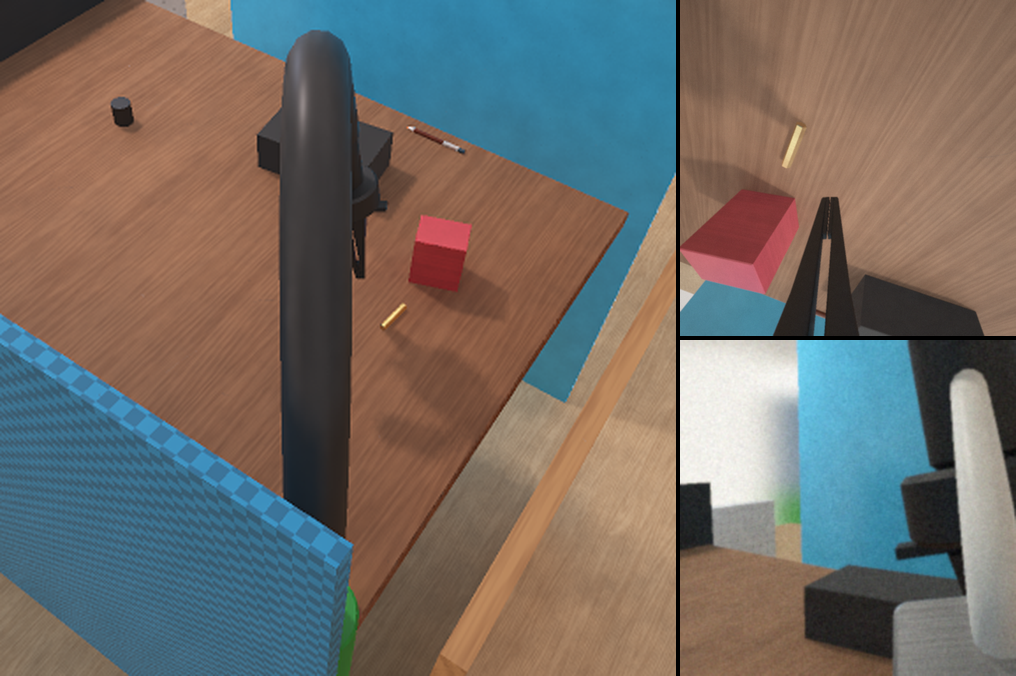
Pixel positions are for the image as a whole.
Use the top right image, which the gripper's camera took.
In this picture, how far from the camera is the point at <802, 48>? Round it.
Approx. 5 inches
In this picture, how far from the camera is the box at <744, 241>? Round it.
Approx. 6 inches
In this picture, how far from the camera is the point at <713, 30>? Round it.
Approx. 5 inches
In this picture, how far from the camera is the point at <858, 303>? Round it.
Approx. 10 inches
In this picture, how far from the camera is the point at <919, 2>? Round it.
Approx. 4 inches
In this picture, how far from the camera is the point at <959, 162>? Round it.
Approx. 6 inches
